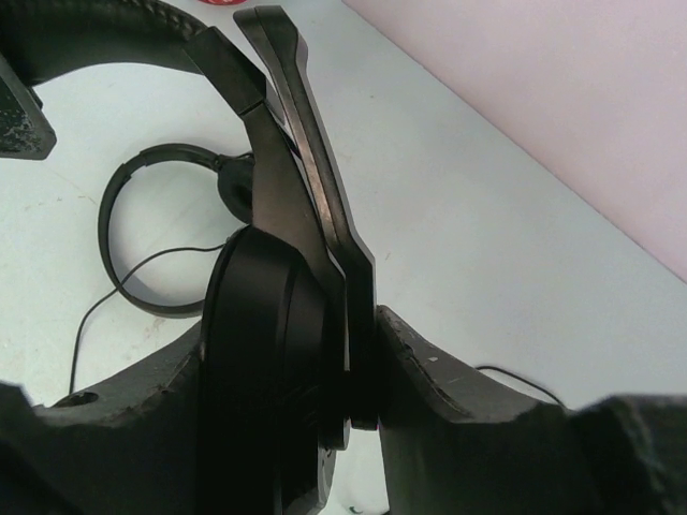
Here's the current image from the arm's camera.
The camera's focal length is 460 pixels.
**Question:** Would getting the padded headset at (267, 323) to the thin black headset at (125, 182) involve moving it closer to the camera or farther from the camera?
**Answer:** farther

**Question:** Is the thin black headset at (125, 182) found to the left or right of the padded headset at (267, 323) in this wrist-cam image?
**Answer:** left

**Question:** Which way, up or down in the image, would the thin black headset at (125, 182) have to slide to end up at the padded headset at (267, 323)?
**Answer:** down

